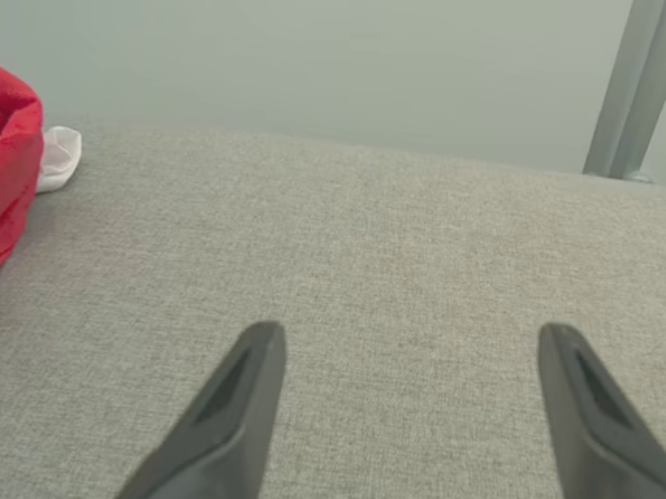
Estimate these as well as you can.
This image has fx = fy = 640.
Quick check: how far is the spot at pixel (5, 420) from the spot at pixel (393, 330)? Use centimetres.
~13.7 centimetres
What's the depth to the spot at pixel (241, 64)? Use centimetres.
~68.4 centimetres
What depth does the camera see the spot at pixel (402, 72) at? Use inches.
~26.6 inches
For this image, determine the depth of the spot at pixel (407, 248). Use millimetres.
~299 millimetres
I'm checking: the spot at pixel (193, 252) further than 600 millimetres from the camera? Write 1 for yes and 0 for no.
0
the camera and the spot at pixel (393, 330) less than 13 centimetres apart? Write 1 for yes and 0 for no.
0
